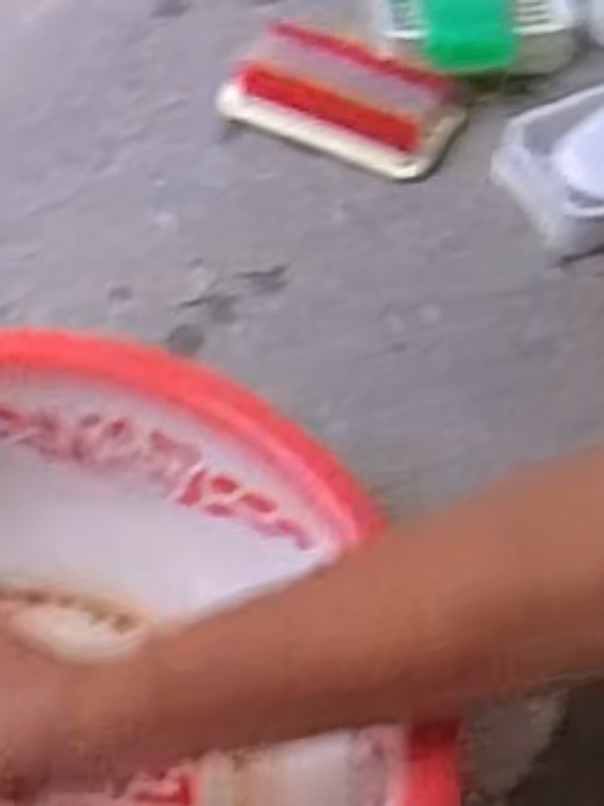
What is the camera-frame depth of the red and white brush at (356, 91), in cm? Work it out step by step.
Opposite edges: (241, 59), (455, 138)
True size across the line of sight ≈ 13.4 cm
Size in pixels = √((455 - 241)² + (138 - 59)²) = 228 px
Focal length ≈ 1370 px
Distance from the camera = focal length × true size / size in pixels = 1370 × 13.4 / 228 = 80.5 cm
